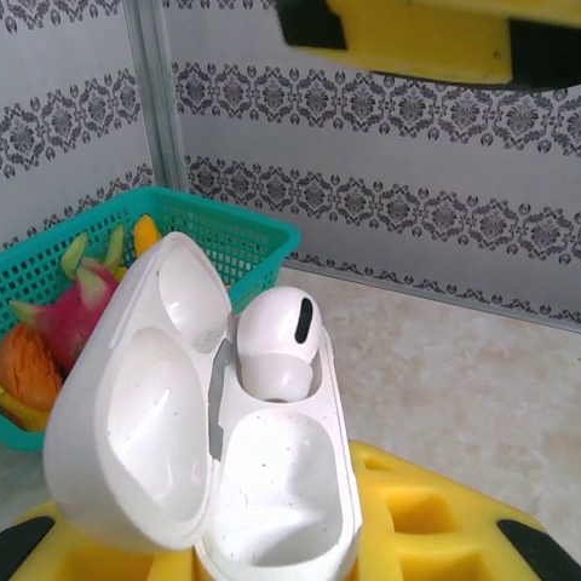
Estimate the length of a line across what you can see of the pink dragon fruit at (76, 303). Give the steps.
Real size ≈ 8.6 cm
Edges: (42, 334), (111, 273)
Size in the image = sqrt((111 - 42)^2 + (334 - 273)^2) = 92 px
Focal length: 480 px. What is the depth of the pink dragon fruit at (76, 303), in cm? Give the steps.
Distance = focal length * real size / size in the image = 480 * 8.6 / 92 = 44.9 cm
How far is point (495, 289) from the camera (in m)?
0.63
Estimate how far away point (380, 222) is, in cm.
65.4
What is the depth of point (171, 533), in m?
0.05
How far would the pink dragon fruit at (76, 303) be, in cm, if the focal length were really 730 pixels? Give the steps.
Distance = focal length * real size / size in the image = 730 * 8.6 / 92 = 68.2 cm
